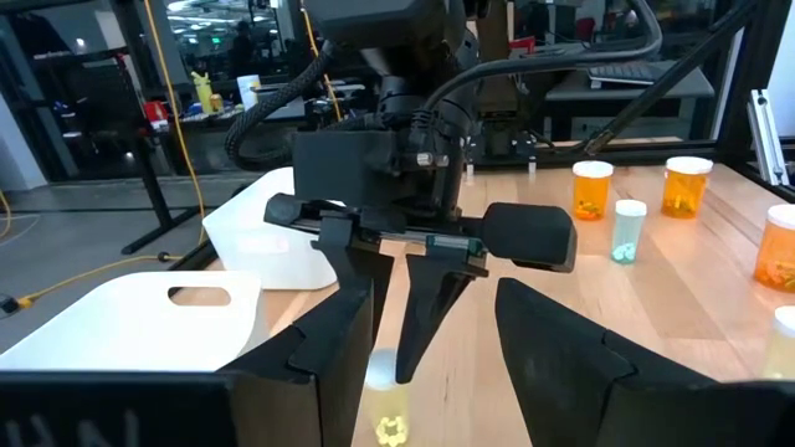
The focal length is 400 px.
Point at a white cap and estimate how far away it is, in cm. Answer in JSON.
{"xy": [686, 165], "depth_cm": 48.7}
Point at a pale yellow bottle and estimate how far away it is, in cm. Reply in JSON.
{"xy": [385, 395], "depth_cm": 24.7}
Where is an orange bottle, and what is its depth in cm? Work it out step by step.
Pixel: (774, 273)
Edges: (774, 206), (774, 287)
Span in the image = 287 − 206 = 81 px
Actual span ≈ 7.3 cm
Distance from the camera = focal length × actual span / span in the image = 400 × 7.3 / 81 = 36.0 cm
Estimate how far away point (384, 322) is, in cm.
37.6
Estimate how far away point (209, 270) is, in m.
0.494
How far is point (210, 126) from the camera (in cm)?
207.3
